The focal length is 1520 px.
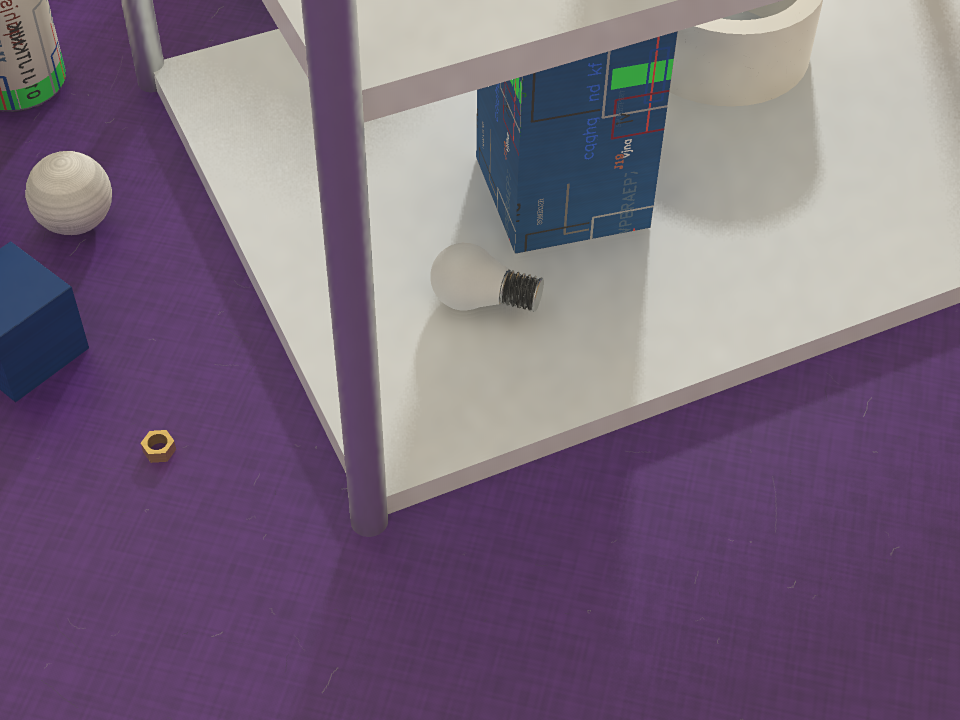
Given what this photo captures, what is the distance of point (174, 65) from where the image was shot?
0.832 meters

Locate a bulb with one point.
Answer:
[481, 280]

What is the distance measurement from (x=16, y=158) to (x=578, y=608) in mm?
392

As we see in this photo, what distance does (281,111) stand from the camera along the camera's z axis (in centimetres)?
80.9

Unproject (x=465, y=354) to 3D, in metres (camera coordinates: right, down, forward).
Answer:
(-0.007, -0.003, 0.703)

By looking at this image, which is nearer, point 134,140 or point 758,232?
point 758,232

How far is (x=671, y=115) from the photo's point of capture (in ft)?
2.660

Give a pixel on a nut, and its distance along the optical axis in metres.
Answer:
(157, 439), 0.682 metres

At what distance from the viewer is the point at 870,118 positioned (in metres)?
0.811

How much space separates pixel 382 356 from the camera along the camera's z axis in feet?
2.301

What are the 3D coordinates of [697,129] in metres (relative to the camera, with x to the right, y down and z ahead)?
(0.115, -0.122, 0.804)

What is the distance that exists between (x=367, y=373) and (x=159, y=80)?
32.5cm

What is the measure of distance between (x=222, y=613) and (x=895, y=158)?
41.7cm

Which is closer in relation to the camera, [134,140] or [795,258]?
[795,258]

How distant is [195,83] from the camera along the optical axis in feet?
2.699

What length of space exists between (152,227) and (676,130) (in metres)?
0.276

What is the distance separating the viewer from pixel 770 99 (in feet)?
2.689

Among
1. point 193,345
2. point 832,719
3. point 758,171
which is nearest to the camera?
point 832,719

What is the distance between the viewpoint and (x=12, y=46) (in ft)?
2.592
